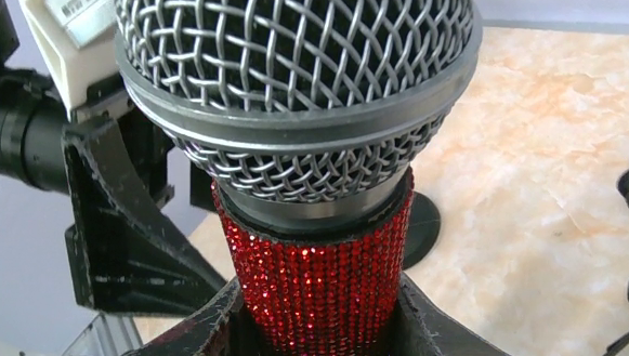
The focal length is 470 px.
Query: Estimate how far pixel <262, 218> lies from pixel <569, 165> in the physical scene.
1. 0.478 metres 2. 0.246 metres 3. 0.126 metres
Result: 1
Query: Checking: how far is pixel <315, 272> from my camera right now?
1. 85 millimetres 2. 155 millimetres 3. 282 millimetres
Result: 1
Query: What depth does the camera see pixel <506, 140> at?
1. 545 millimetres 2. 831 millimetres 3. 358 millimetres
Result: 1
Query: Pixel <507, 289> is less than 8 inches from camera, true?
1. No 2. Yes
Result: 1
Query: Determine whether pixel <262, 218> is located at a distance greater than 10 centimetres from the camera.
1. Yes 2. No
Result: 2
